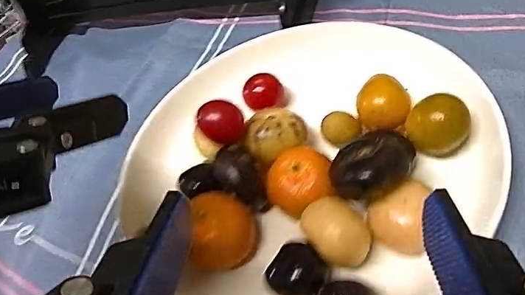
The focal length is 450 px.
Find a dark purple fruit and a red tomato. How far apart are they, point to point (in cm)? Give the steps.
Dark purple fruit: pixel (297, 272), depth: about 22.3 cm
Red tomato: pixel (219, 119), depth: about 27.8 cm
Offset in the image plane: about 9.1 cm
Depth offset = 27.8 - 22.3 = 5.5 cm
Straight-line distance = sqrt(offset in the image plane^2 + depth offset^2) = sqrt(9.1^2 + 5.5^2) = 10.6 cm
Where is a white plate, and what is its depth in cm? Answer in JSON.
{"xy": [325, 63], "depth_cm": 35.9}
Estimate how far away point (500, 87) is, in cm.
30.5
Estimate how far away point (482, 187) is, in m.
0.246
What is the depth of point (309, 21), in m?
0.418
